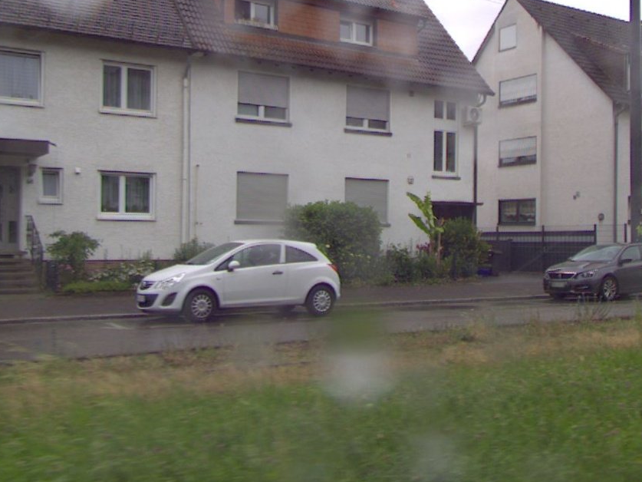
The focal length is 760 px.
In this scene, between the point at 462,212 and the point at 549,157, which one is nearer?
the point at 462,212

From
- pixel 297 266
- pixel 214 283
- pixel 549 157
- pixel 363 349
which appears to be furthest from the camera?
pixel 549 157

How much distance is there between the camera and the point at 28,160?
19.0m

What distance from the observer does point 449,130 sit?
2701cm

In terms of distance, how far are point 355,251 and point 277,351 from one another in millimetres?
12714

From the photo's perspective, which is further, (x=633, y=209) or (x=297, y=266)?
(x=633, y=209)

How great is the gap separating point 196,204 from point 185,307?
8608 millimetres

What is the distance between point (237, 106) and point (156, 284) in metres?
10.4

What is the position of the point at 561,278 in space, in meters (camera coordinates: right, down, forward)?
(6.14, 0.91, 19.35)

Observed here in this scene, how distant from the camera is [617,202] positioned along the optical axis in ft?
104

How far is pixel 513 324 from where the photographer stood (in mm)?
11464

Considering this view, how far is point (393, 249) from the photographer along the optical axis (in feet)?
72.9

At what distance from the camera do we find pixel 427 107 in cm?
2616

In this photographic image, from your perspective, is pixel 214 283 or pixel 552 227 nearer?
pixel 214 283

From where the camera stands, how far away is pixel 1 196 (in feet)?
63.0

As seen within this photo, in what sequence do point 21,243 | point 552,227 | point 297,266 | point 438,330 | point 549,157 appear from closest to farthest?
point 438,330, point 297,266, point 21,243, point 552,227, point 549,157

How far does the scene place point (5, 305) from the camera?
1447cm

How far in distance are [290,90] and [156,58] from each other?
4349mm

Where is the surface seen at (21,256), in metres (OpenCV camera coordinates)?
(-7.66, 0.38, 19.23)

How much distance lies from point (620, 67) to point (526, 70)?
423 cm

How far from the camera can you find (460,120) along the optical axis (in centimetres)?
2698

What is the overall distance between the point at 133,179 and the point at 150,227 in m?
1.39

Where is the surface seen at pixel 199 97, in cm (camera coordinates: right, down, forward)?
(-350, -400, 2167)
